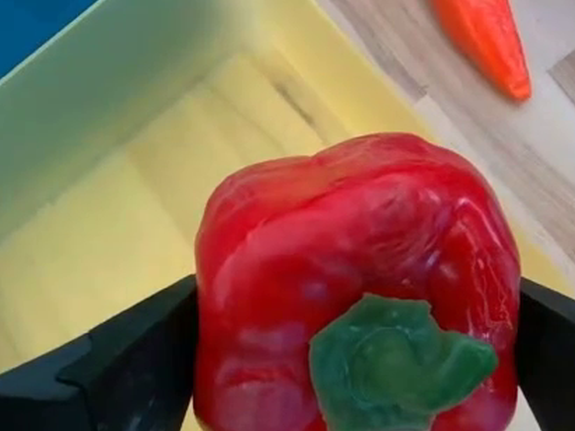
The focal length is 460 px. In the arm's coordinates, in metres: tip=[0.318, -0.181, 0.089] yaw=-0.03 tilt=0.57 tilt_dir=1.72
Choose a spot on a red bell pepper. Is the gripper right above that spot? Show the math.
Red bell pepper: at (357, 295)
Where the gripper would land: (351, 294)
Gap right in the image ≈ 0.001 m
Gap up in the image ≈ -0.001 m
Image right, in the arm's axes = (cos(yaw), sin(yaw)) = (cos(-0.03), sin(-0.03)) = (1.000, -0.030)
Image up, in the arm's axes = (-sin(yaw), cos(yaw)) = (0.030, 1.000)
Move = gap right · image right + gap up · image up = 0.001 · (1.000, -0.030) + (-0.001) · (0.030, 1.000) = (0.001, -0.001) m
Goal = tip + move = (0.318, -0.181) + (0.001, -0.001) = (0.319, -0.182) m
Length of the move = √(0.001² + (-0.001)²) = 0.001 m
Lined up (within 0.02 m)? 0.001 < 0.02, so yes
